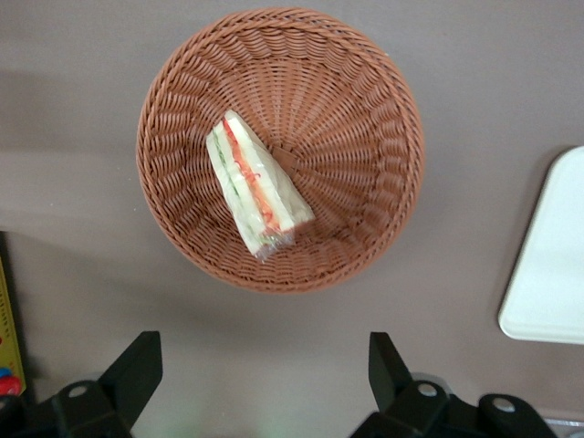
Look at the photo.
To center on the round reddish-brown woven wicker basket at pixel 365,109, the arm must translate right.
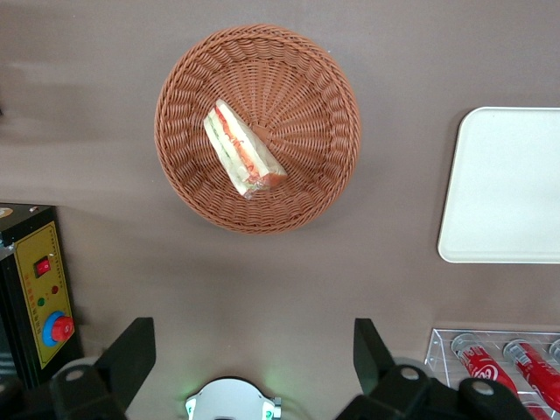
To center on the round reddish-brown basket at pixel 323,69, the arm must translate right.
